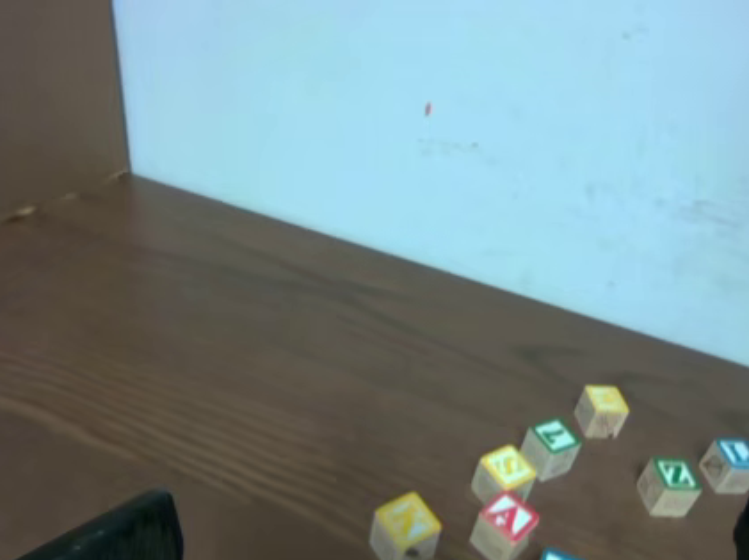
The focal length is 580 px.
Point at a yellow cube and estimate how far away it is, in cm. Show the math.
Position in the image: (602, 408)
Endpoints: (575, 412), (627, 412)
Size in the image = 627 - 575 = 52 px
True size ≈ 4.1 cm
Depth = focal length * true size / size in the image = 580 * 4.1 / 52 = 45.7 cm
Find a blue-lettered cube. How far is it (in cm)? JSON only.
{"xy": [728, 464], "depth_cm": 44.2}
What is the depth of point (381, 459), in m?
0.414
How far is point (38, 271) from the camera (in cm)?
50.9
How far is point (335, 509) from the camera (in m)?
0.373
